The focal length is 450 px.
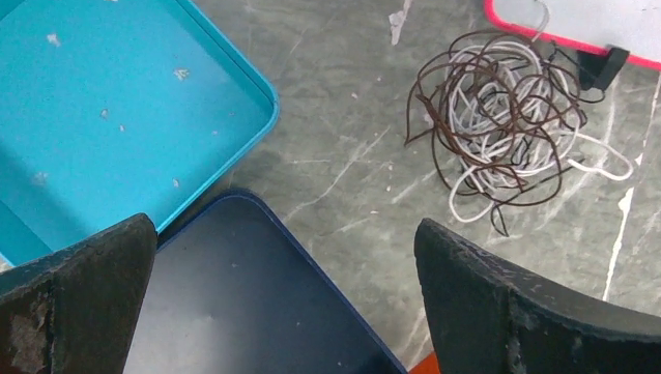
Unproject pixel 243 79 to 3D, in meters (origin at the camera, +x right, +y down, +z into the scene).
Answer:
(-0.063, -0.078, 0.316)

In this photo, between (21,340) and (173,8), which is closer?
(21,340)

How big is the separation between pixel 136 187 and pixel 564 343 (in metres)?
0.295

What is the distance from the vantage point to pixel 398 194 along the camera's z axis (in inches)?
13.55

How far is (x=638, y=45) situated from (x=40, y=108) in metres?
0.431

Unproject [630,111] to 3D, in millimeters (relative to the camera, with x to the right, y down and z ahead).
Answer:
(245, -62, 377)

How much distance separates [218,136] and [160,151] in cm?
4.2

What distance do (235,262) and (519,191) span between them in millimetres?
226

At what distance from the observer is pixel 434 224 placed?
0.134 meters

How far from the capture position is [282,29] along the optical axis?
0.324 metres

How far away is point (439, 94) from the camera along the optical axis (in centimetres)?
34.8

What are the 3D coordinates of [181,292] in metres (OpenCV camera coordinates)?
(-0.107, 0.075, 0.316)

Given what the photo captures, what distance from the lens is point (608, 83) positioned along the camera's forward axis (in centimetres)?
34.0

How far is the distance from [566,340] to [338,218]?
271 millimetres

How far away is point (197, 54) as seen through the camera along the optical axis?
0.312 metres

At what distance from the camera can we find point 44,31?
29.3 cm

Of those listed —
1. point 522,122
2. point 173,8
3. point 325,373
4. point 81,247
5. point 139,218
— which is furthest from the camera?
point 522,122

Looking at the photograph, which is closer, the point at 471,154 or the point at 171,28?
the point at 171,28

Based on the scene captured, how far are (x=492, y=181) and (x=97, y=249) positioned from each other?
31.2cm

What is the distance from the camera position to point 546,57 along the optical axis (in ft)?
1.191

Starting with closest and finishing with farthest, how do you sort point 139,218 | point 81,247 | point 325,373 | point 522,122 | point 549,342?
point 549,342 → point 81,247 → point 139,218 → point 325,373 → point 522,122

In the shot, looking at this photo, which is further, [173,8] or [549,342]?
[173,8]

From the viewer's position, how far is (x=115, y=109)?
303 millimetres
